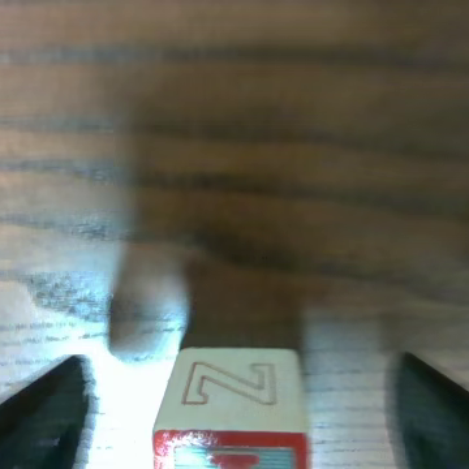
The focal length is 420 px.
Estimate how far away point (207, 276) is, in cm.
10.2
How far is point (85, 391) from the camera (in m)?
0.100
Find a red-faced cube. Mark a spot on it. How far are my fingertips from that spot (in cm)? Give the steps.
Where the fingertips would meet: pixel (233, 387), depth: about 9.5 cm
Red-faced cube: pixel (231, 425), depth: about 7.9 cm
Ahead = object depth - fingertip depth = 7.9 - 9.5 = -1.6 cm
Right of the fingertips: about 0.0 cm
Down from the fingertips: about 0.1 cm
Straight-line distance = sqrt(ahead^2 + right^2 + down^2) = sqrt((-1.6)^2 + 0.0^2 + 0.1^2) = 1.6 cm
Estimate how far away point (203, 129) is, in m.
0.094
